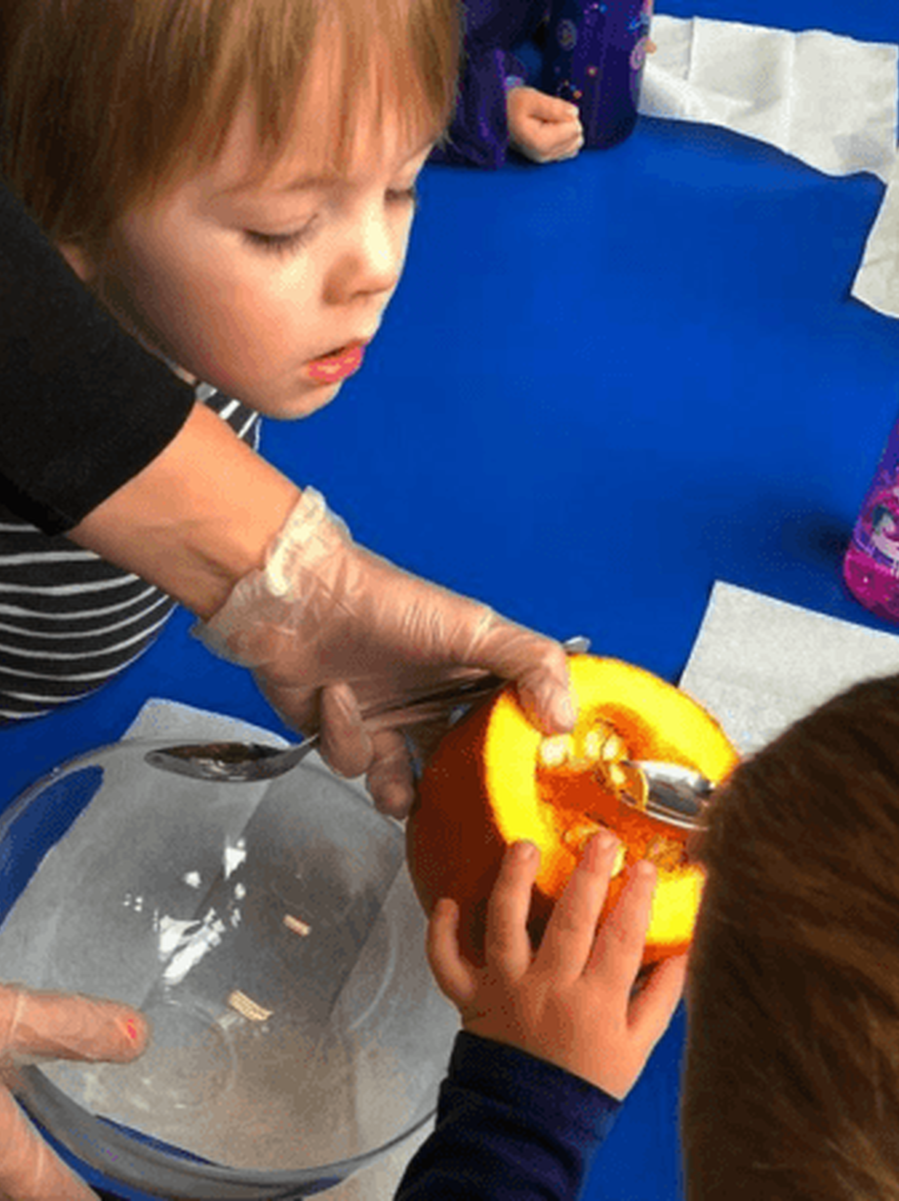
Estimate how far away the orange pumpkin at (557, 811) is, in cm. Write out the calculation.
Endpoints: (424, 766), (738, 764)
Real size ≈ 14.2 cm
Size in pixels = √((738 − 424)² + (766 − 764)²) = 314 px
Focal length ≈ 1460 px
Distance from the camera = focal length × real size / size in pixels = 1460 × 14.2 / 314 = 66.0 cm
